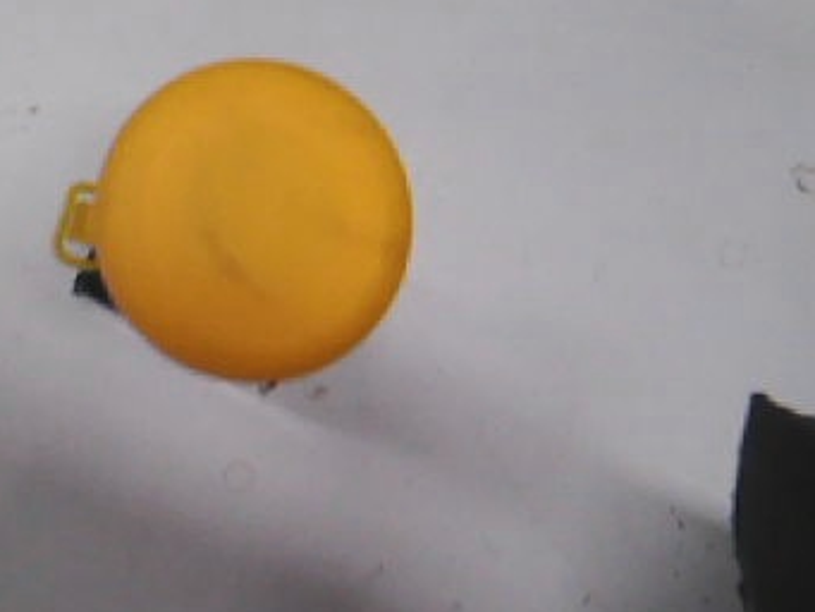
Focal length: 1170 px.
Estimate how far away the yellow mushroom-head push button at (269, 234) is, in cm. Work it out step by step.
Actual size ~ 3.8 cm
Edges: (138, 110), (369, 328)
Size in pixels = sqrt((369 - 138)**2 + (328 - 110)**2) = 318 px
Distance = focal length * actual size / size in pixels = 1170 * 3.8 / 318 = 14.0 cm
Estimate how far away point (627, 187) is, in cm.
22.8
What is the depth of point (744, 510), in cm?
10.4
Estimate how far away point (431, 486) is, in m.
0.212
